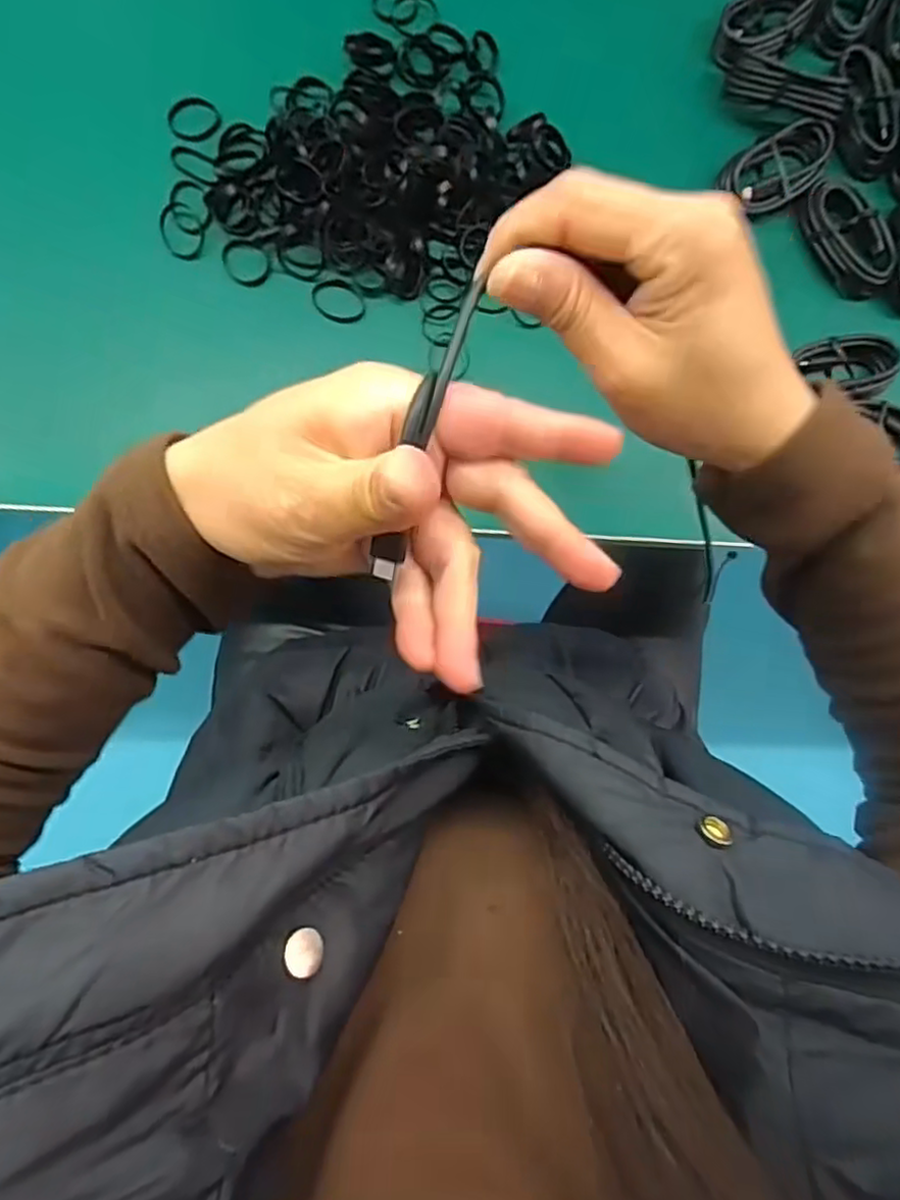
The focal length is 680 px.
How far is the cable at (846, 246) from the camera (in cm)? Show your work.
Edge pixels: (807, 193), (887, 287)
True size ≈ 7.6 cm
Apparent size = √((887 − 807)² + (287 − 193)²) = 123 px
Distance = focal length × true size / apparent size = 680 × 7.6 / 123 = 42.0 cm
